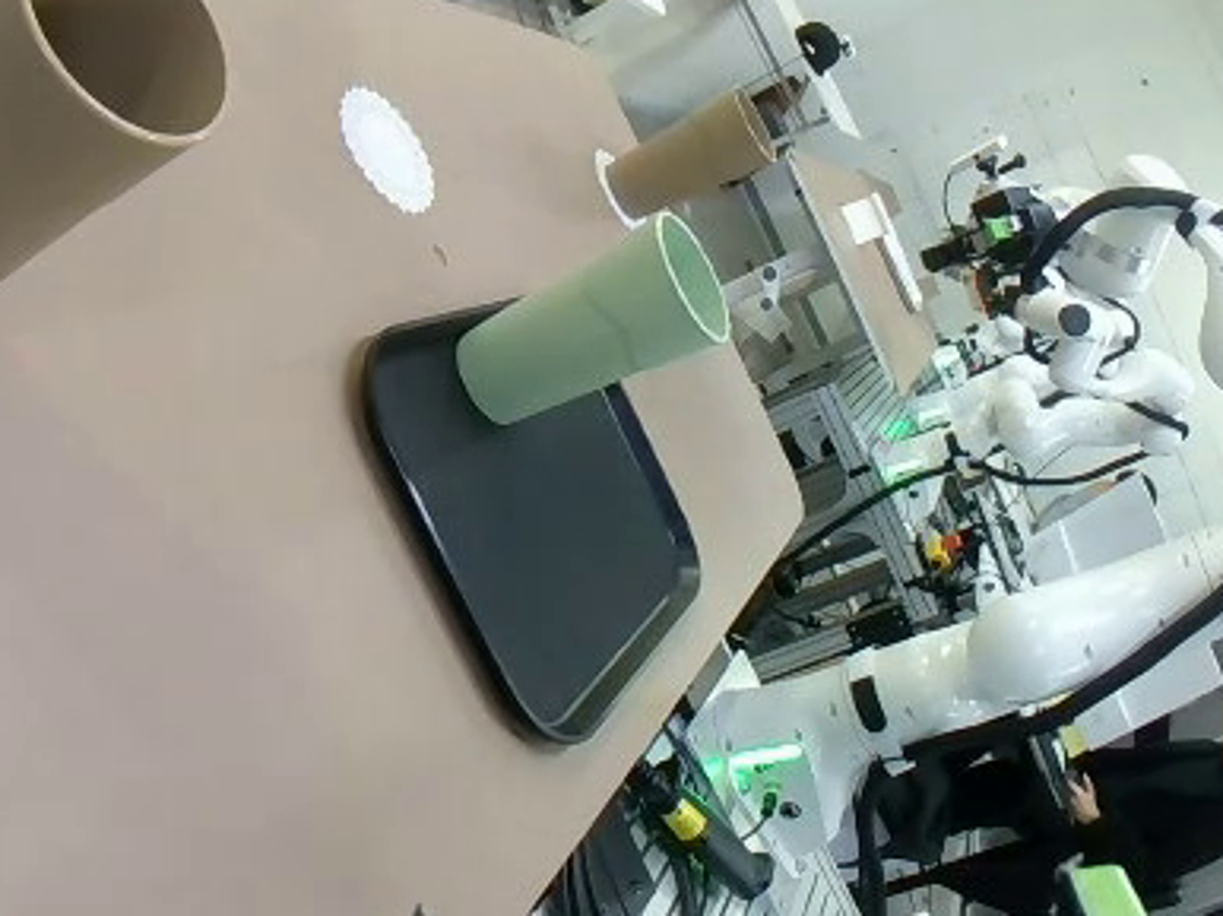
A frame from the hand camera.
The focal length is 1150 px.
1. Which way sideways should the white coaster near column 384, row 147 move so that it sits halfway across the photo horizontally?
right
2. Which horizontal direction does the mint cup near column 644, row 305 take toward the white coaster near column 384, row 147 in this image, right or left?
left
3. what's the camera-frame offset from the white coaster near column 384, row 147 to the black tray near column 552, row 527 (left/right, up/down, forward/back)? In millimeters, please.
116 millimeters to the right, 254 millimeters down, 16 millimeters forward
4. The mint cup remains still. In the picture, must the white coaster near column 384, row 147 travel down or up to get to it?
down
